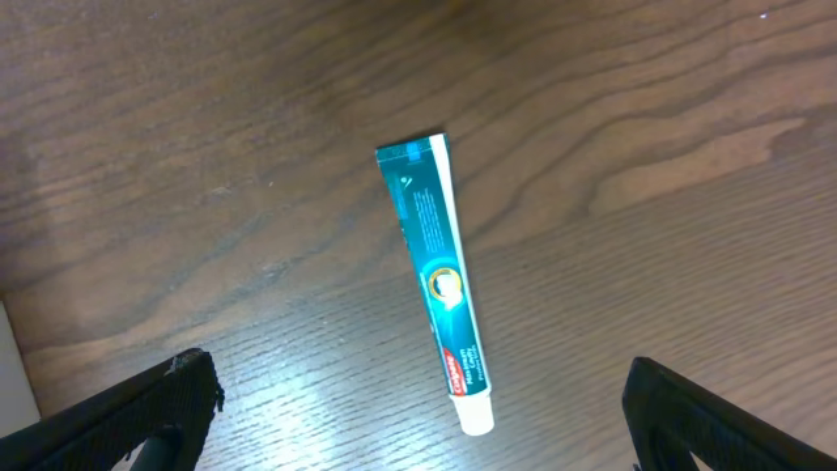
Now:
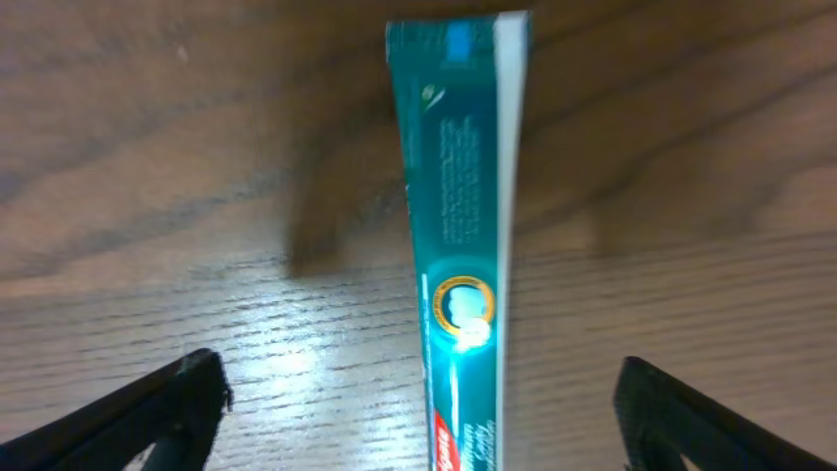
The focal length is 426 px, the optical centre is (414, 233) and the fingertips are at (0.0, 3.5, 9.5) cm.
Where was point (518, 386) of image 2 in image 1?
[488, 330]
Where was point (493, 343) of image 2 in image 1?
[465, 301]
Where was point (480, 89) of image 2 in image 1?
[429, 173]
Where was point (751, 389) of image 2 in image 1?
[617, 303]
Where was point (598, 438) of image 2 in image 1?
[543, 352]
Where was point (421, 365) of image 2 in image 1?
[428, 327]
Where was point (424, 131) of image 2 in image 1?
[406, 199]
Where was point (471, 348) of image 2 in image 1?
[454, 306]
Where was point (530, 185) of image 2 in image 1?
[465, 215]
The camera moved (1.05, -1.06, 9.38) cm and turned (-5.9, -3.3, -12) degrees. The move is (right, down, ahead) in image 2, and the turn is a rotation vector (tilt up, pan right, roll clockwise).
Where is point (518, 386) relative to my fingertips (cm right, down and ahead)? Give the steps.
Match in image 1: (488, 330)
Lens distortion: small
Corrected for the turn = (488, 330) rotated by (5.9, 3.3, 12) degrees = (495, 301)
Parallax in y = 301 - 386 = -85 px
Pixels from centre = 301 - 233 = 68 px
Depth = (focal length × move down - pixels from centre × move ahead) / parallax = (426 × (-1.06) - 68 × 9.38) / (-85) = (-451.56 - 637.84) / (-85) = -1089.4 / (-85) = 12.8 cm
Right of the camera = (x - centre x) × depth / focal length = (518 - 414) × 12.8 / 426 = 3.1 cm
Down from the camera = (y - centre y) × depth / focal length = (386 - 233) × 12.8 / 426 = 4.6 cm
Offset = (right, down, depth) - fingertips = (3.1, 4.6, 12.8) - (0.0, 3.5, 9.5) = (3.1, 1.1, 3.3) cm
Would closing now pinch that exact spot? no
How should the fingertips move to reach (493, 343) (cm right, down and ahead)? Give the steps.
Match in image 1: (465, 301)
Lens distortion: small
Corrected for the turn = (465, 301) rotated by (5.9, 3.3, 12) degrees = (478, 269)
Parallax in y = 269 - 343 = -74 px
Pixels from centre = 269 - 233 = 36 px
Depth = (focal length × move down - pixels from centre × move ahead) / parallax = (426 × (-1.06) - 36 × 9.38) / (-74) = (-451.56 - 337.68) / (-74) = -789.24 / (-74) = 10.7 cm
Right of the camera = (x - centre x) × depth / focal length = (493 - 414) × 10.7 / 426 = 2.0 cm
Down from the camera = (y - centre y) × depth / focal length = (343 - 233) × 10.7 / 426 = 2.8 cm
Offset = (right, down, depth) - fingertips = (2.0, 2.8, 10.7) - (0.0, 3.5, 9.5) = (2.0, -0.7, 1.2) cm
Would closing now pinch that exact spot? maybe
